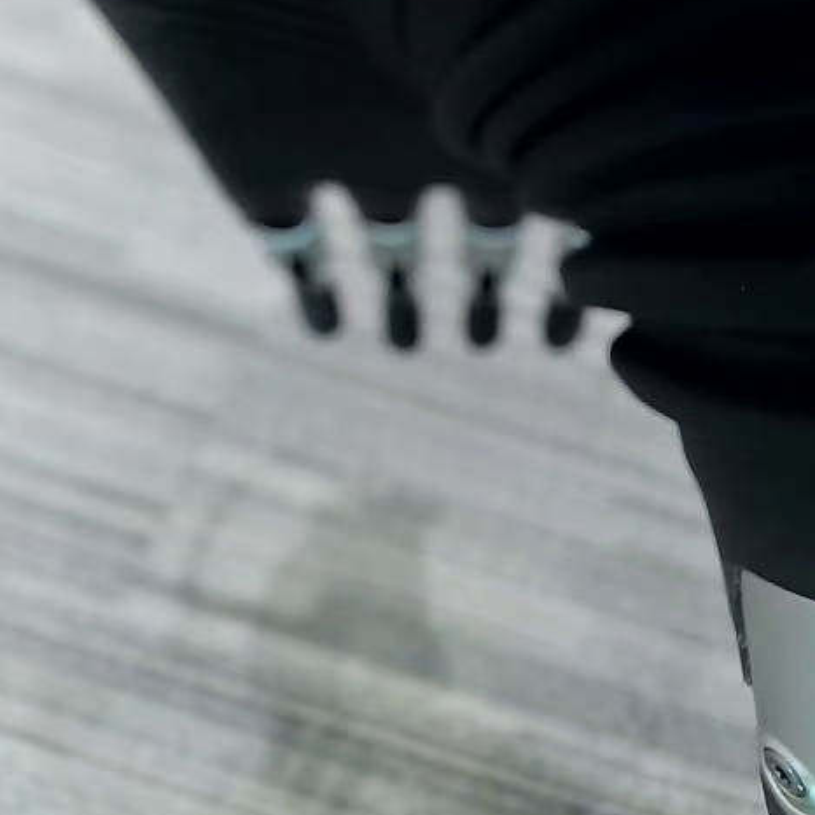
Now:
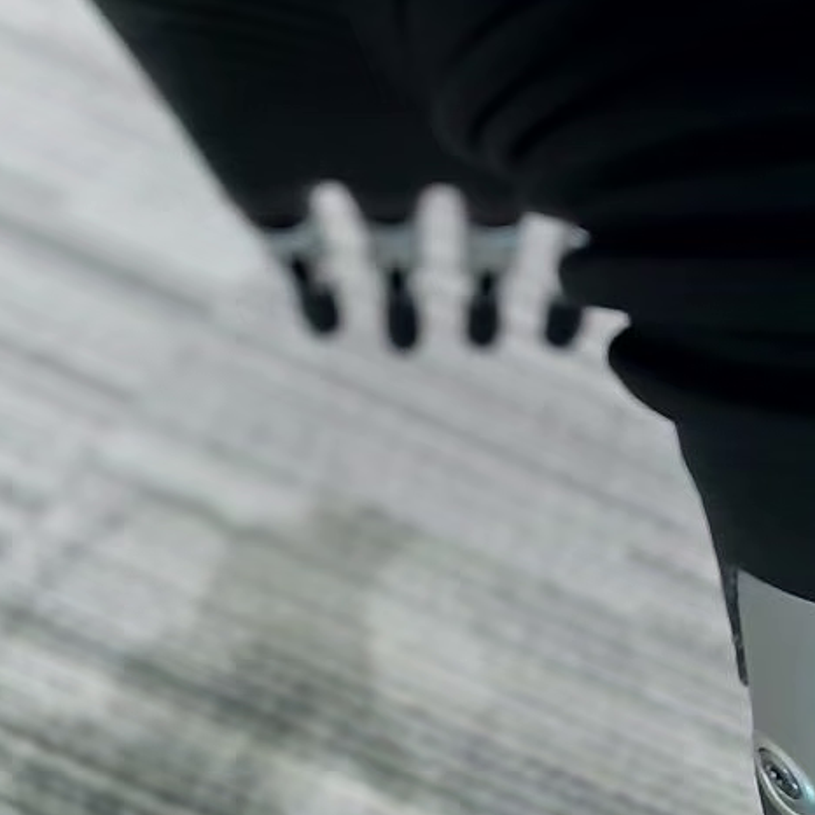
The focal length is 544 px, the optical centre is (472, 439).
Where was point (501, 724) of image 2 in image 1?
[515, 637]
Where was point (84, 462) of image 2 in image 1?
[188, 473]
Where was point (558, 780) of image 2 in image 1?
[560, 672]
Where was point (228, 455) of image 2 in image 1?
[290, 455]
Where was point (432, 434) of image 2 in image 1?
[447, 418]
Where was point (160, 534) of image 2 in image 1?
[252, 521]
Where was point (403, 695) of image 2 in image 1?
[442, 621]
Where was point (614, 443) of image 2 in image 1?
[601, 406]
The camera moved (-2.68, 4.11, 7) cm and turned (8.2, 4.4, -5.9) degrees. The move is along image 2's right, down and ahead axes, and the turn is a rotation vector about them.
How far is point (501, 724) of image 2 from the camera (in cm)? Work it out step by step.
In image 1: (515, 637)
Lens distortion: small
Without the rotation = (515, 637) rotated by (-8.2, -4.4, 5.9) degrees = (449, 732)
Parallax in x = 449 - 501 = -52 px
Pixels from centre = 449 - 472 = -23 px
Depth = (focal length * move right - pixels from centre * move ahead) / parallax = (544 * (-2.68) - (-23) * 7) / (-52) = (-1457.92 - (-161)) / (-52) = -1296.92 / (-52) = 24.9 cm
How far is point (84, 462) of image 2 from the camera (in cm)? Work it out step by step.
In image 1: (188, 473)
Lens distortion: small
Without the rotation = (188, 473) rotated by (-8.2, -4.4, 5.9) degrees = (121, 522)
Parallax in y = 522 - 462 = 60 px
Pixels from centre = 522 - 439 = 83 px
Depth = (focal length * move down - pixels from centre * move ahead) / parallax = (544 * 4.11 - 83 * 7) / 60 = (2235.84 - 581) / 60 = 1654.84 / 60 = 27.6 cm
